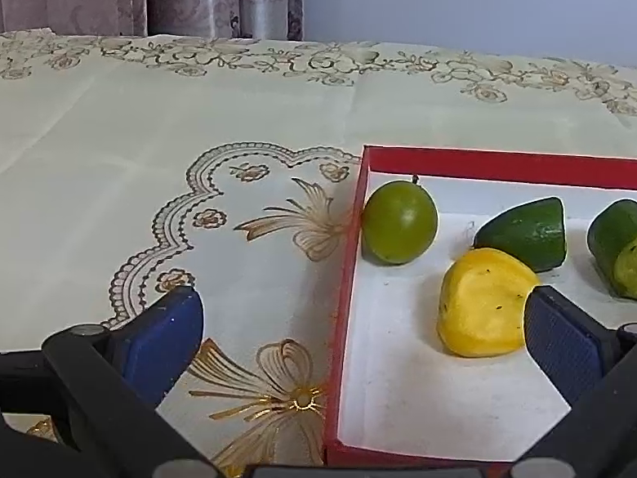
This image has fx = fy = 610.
> Determine if the round green fruit at column 399, row 221 sits right or left of the red-rimmed white tray at column 533, row 167 in the picture.
Left
> Is the round green fruit at column 399, row 221 narrow enough for fingers limited to a 0.083m opening?
Yes
